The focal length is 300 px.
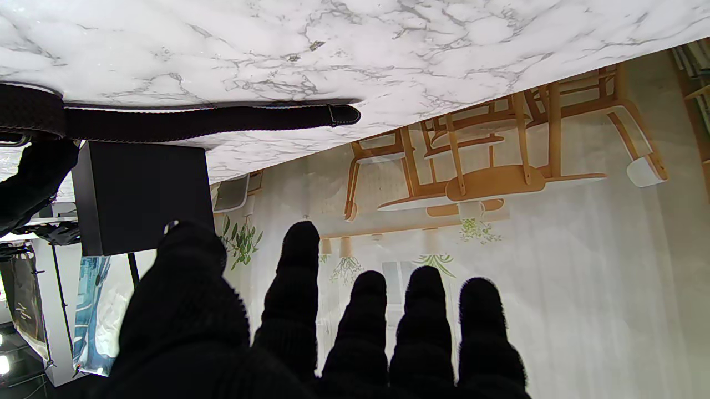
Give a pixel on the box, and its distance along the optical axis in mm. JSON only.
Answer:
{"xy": [141, 193], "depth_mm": 406}

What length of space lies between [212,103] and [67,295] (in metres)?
2.99

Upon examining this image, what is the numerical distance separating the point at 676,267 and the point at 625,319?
115 mm

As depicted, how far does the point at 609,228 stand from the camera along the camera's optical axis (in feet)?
1.71

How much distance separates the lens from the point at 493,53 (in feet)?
0.93

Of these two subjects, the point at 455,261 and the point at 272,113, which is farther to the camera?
the point at 455,261

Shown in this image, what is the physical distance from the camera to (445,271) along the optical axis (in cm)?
62.6

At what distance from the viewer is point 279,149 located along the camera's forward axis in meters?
0.54

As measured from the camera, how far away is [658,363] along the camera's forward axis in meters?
0.48

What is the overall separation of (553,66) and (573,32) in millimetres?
70

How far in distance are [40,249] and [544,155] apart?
3.21 metres

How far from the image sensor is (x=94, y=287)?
2.22 metres

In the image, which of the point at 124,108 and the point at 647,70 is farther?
the point at 647,70

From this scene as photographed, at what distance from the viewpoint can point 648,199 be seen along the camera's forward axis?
0.51 m

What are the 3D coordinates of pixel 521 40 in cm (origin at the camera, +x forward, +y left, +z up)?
(26.7, -15.4, 15.2)

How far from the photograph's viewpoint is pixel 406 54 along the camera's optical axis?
266mm

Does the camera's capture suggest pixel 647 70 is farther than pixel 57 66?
Yes

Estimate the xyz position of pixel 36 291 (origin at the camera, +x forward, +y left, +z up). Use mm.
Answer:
(2383, 2503, -639)
